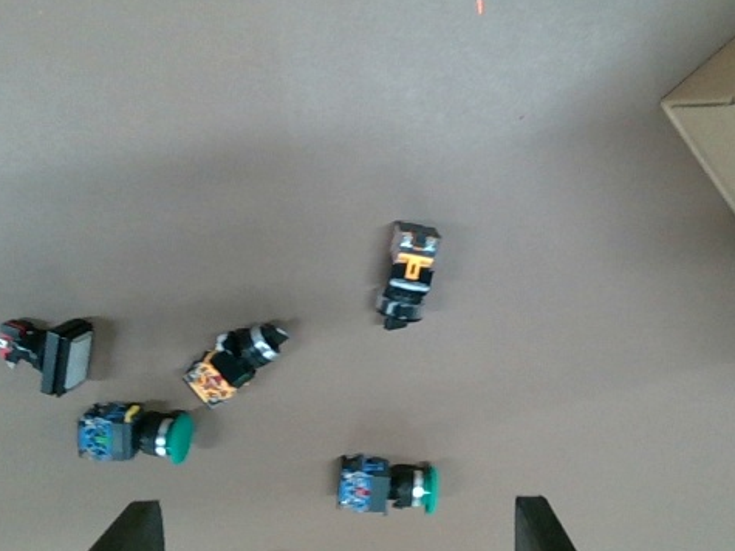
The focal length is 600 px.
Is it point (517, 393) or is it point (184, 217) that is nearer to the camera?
point (184, 217)

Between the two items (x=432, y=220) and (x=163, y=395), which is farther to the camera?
(x=163, y=395)

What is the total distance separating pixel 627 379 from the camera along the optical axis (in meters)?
0.48

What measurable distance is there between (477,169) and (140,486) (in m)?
0.37

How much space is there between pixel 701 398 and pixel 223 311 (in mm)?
393

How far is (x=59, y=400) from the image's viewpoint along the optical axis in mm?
468

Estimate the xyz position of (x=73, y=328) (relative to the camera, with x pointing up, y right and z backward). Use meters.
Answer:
(-0.039, -0.214, -0.437)

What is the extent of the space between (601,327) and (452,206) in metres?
0.15

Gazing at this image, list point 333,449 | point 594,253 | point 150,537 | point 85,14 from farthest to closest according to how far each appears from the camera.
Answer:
point 333,449, point 594,253, point 85,14, point 150,537

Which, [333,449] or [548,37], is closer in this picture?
[548,37]

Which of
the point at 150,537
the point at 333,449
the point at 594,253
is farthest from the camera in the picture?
the point at 333,449

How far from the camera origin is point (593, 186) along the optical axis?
438 millimetres

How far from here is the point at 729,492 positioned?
1.667ft

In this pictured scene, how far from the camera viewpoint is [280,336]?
1.463 feet

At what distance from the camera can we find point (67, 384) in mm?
437

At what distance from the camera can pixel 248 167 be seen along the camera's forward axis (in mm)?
428

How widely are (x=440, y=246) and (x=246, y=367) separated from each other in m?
0.17

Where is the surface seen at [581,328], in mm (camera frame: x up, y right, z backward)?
(-42, 168, -466)

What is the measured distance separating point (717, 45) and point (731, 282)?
0.18 metres

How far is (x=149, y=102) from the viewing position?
0.41 m

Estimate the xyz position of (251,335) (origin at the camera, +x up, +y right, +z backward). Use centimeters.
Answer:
(-4.4, -8.5, -44.2)

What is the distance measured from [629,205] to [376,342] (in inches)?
8.50

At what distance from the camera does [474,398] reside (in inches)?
18.83
